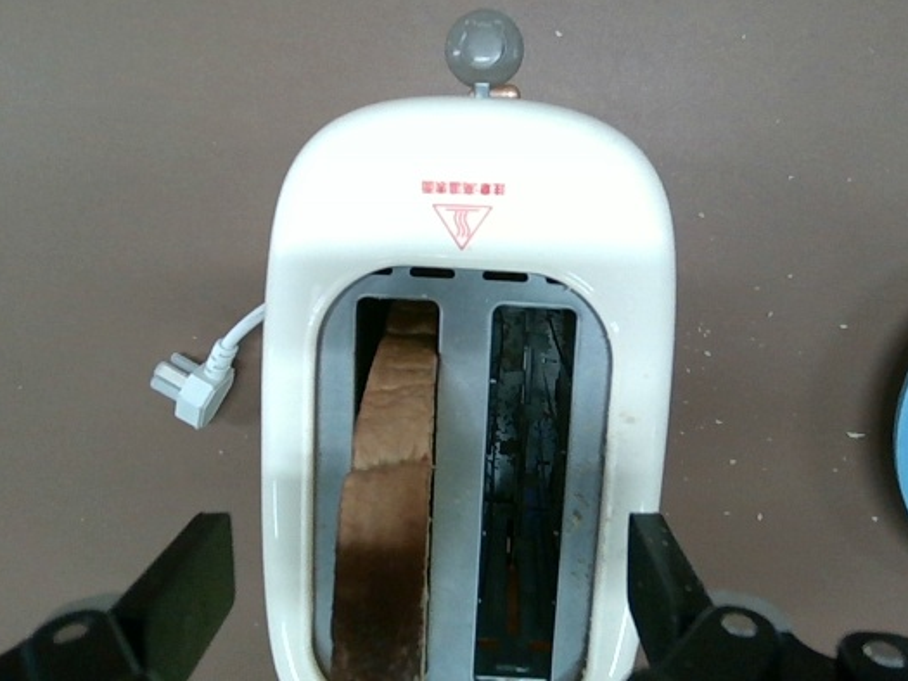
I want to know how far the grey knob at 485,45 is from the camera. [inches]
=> Around 8.0 in
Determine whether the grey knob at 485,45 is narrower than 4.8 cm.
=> Yes
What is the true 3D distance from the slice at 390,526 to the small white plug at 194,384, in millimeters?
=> Around 244 mm
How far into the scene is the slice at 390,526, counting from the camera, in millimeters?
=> Around 140 mm
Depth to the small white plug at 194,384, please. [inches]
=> Around 13.7 in
